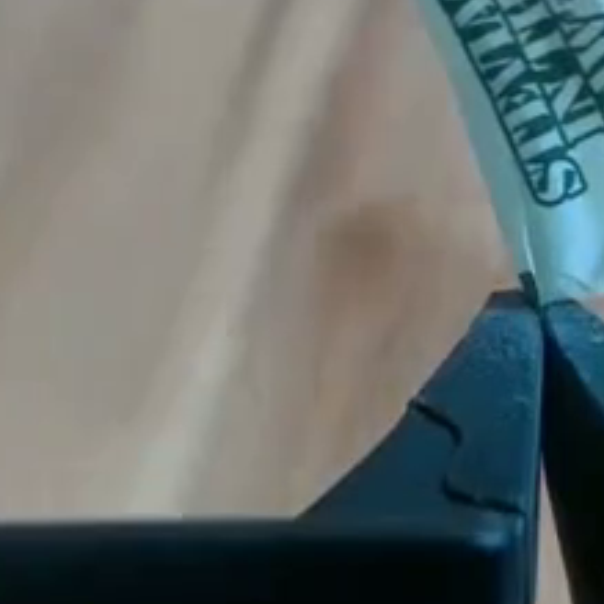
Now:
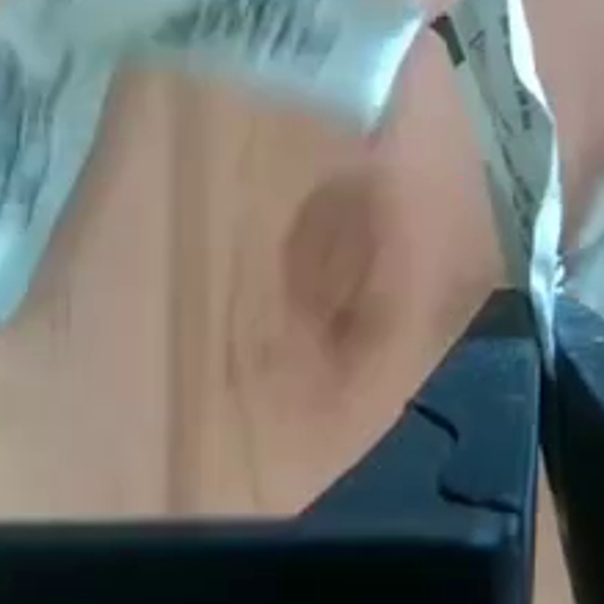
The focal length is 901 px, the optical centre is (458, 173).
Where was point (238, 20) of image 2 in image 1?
out of view
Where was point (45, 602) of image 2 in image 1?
on the gripper
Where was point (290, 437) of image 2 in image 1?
out of view
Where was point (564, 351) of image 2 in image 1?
on the gripper
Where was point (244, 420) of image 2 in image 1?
out of view
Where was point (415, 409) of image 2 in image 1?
on the gripper
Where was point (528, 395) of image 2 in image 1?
on the gripper
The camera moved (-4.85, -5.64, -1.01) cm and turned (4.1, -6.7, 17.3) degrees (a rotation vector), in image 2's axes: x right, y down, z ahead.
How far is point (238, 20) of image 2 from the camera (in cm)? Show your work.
Same point in image 1: out of view, so can't triangulate
Depth: about 16.1 cm
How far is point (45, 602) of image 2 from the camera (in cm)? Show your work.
Same point in image 1: it moves with the camera, so can't triangulate
Depth: about 3.6 cm
